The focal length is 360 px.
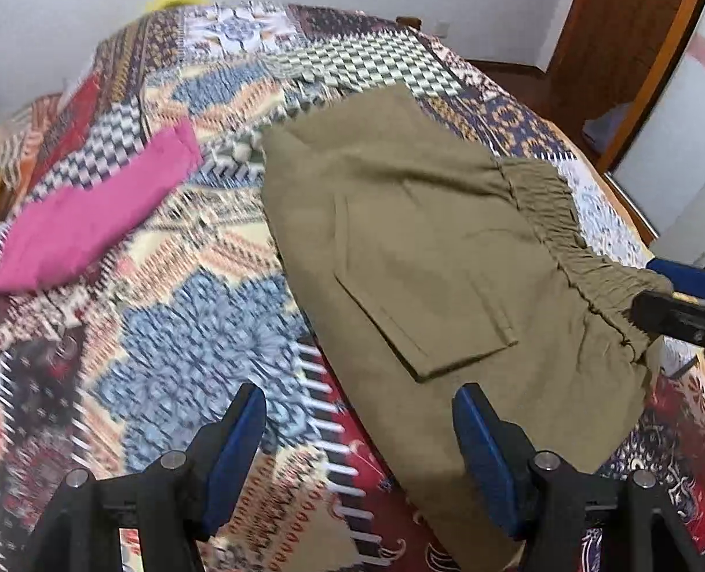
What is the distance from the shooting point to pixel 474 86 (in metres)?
0.426

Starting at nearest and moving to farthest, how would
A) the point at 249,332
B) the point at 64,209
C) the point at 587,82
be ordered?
the point at 249,332 → the point at 64,209 → the point at 587,82

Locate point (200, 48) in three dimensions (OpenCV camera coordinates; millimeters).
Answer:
(-243, -379, 437)

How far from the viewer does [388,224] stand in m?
0.177

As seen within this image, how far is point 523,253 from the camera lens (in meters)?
0.171

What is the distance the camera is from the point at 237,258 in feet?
0.721

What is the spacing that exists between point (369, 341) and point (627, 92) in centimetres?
215.8

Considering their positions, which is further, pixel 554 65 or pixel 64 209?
pixel 554 65

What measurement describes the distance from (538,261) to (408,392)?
10.0 cm

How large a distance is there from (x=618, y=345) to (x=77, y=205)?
1.591 feet

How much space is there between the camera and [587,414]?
12.4 cm

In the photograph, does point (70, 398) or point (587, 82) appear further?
point (587, 82)

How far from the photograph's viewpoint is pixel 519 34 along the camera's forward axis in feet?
5.235

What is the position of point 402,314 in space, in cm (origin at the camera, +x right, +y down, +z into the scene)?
(2.1, 1.2, 14.7)

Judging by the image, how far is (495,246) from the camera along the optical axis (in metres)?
0.171

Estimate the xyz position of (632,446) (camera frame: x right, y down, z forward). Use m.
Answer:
(0.136, 0.077, 0.120)

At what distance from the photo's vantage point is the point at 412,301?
0.491 ft

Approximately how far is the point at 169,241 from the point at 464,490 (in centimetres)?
22.6

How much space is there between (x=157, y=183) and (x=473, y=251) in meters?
0.246

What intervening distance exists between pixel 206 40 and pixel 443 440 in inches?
24.88

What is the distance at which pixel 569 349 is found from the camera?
0.141 metres

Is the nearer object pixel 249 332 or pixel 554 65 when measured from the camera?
pixel 249 332

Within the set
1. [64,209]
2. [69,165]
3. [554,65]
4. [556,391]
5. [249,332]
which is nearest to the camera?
[556,391]
